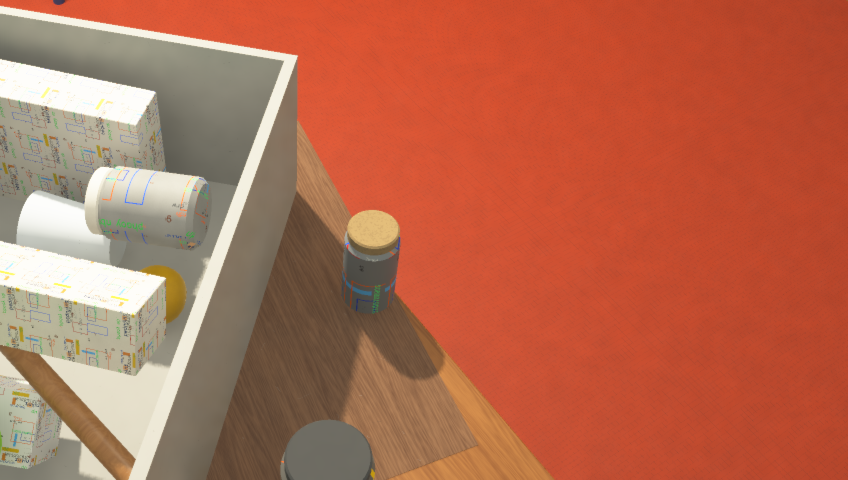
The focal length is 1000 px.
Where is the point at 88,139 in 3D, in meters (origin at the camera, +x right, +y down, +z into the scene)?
(-0.381, -0.114, 1.134)

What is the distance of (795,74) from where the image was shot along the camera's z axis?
2.64 meters

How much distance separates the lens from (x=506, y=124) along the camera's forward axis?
239.5cm

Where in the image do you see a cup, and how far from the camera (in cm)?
(64, 230), 112.1 cm

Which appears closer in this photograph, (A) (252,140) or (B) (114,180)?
(B) (114,180)

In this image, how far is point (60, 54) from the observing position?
1.17m

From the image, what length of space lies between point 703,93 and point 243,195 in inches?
72.05

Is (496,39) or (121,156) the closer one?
(121,156)

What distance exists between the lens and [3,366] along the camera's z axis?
108.1 centimetres

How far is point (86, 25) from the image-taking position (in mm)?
1137

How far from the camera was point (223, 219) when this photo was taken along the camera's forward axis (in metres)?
1.25

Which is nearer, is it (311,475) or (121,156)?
(311,475)

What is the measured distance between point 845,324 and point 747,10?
3.629 feet

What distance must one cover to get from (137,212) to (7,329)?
7.93 inches

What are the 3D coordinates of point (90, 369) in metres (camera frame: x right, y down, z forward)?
(-0.363, 0.141, 1.089)

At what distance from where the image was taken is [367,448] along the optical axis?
0.90 m

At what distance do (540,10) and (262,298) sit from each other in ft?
5.79

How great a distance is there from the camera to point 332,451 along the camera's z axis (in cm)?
89.2
